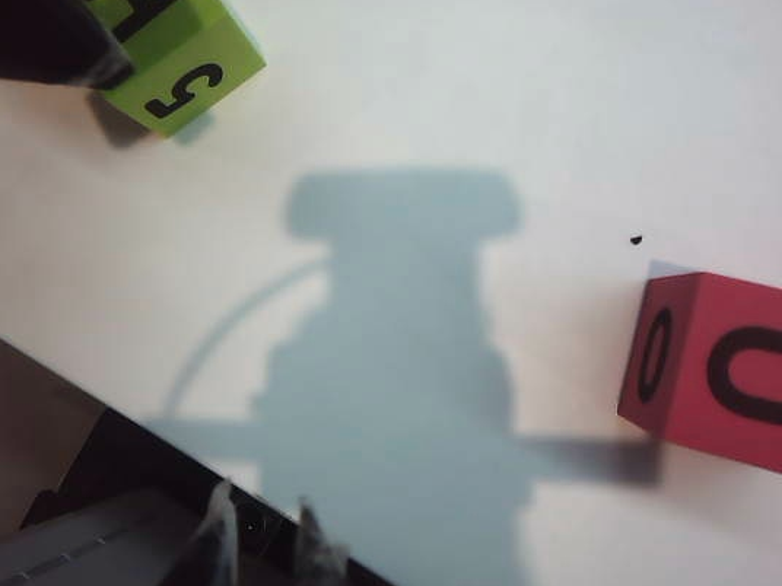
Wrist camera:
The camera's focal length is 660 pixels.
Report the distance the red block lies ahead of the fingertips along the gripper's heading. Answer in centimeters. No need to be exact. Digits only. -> 8
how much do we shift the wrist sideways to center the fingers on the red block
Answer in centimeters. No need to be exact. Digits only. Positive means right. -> +11
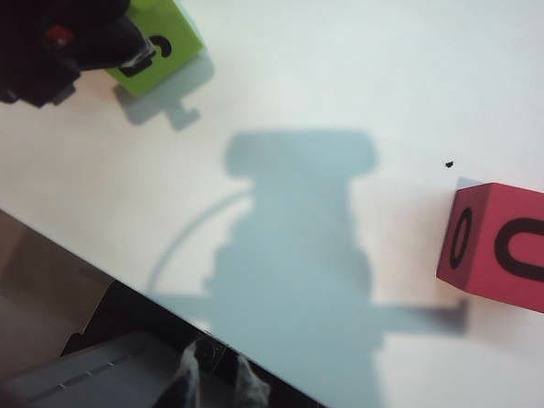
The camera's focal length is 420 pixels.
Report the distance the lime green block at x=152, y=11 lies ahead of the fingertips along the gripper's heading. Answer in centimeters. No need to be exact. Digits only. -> 17
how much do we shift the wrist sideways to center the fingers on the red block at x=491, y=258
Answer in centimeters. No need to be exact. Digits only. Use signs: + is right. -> +11
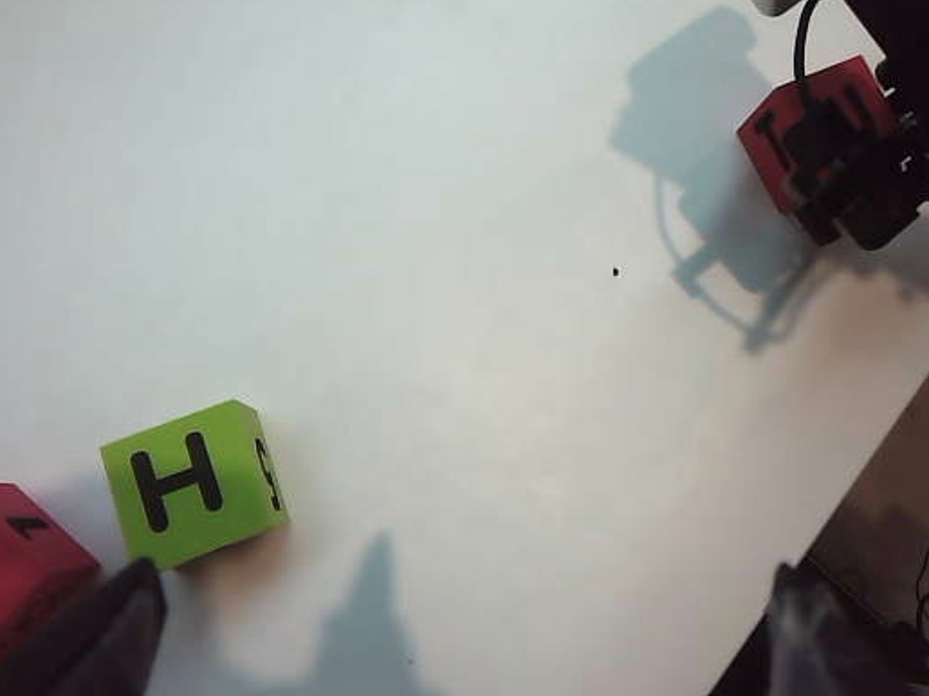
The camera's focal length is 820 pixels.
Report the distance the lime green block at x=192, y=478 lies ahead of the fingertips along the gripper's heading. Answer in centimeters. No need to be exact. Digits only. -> 17
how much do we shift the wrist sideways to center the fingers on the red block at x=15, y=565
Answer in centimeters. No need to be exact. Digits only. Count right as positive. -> -18
